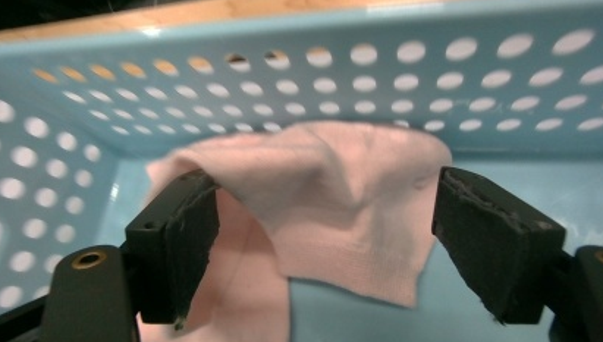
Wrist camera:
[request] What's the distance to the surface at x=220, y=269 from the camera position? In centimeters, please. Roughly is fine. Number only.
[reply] 15
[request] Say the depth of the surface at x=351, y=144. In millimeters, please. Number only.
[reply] 139
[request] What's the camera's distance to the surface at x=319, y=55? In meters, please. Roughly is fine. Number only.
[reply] 0.11
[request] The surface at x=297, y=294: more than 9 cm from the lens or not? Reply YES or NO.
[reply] YES
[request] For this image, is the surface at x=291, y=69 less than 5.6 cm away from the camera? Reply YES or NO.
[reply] NO
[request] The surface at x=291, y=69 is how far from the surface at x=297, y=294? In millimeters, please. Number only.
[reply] 100
